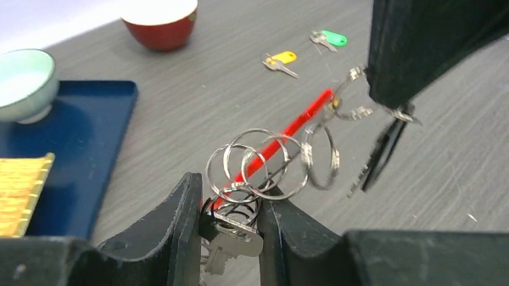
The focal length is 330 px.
In screen terms, is the blue tray at 83,128 up or down from the bare silver key at 317,37? Return JSON.
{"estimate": "down"}

Looking at the image, is the blue tray at 83,128 to the left or to the right of the gripper's fingertips? Return JSON.
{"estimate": "left"}

To bring the bare silver key at 317,37 into line with the stationary gripper, toward which side of the picture should it be moved? Return JSON.
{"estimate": "left"}

